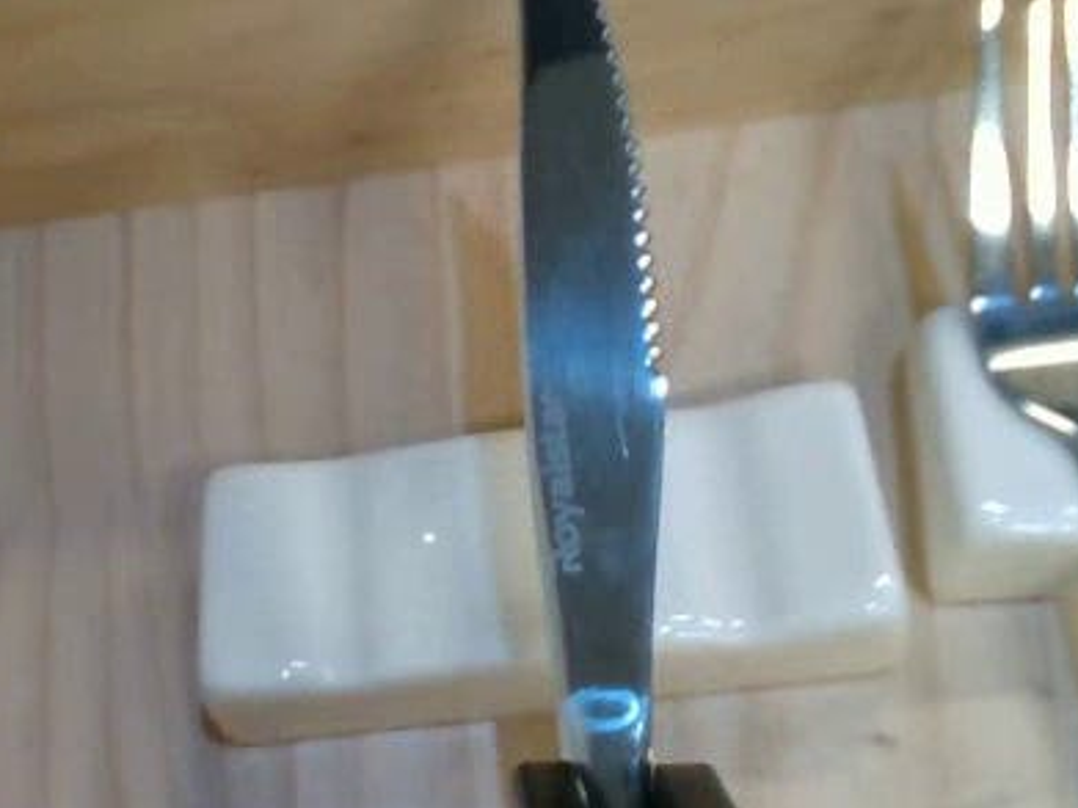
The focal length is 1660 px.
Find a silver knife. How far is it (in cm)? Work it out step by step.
Position in the image: (583, 379)
Endpoints: (531, 438), (663, 431)
Apparent size = √((663 - 531)² + (438 - 431)²) = 132 px
Actual size ≈ 1.4 cm
Distance = focal length · actual size / apparent size = 1660 · 1.4 / 132 = 17.6 cm
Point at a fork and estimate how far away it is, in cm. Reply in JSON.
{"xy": [1071, 216], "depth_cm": 24.7}
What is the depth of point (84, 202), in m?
0.310
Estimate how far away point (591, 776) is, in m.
0.178
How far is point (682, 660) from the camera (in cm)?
24.9
